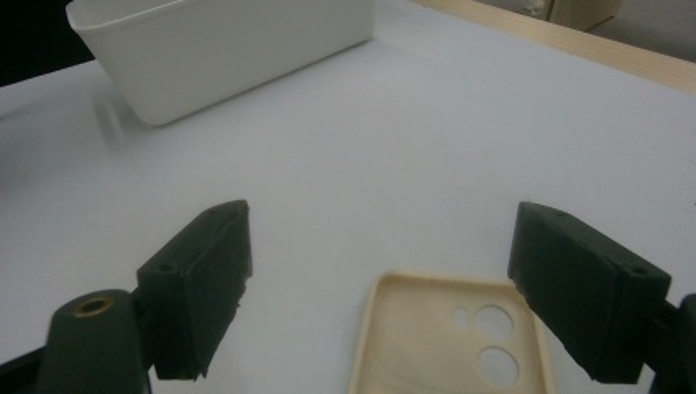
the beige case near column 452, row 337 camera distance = 17 cm.
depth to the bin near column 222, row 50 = 31 cm.
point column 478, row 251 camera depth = 20 cm.
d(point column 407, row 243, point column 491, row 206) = 6 cm.
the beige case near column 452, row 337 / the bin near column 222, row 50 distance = 29 cm.
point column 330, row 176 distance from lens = 26 cm.
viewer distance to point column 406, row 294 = 19 cm.
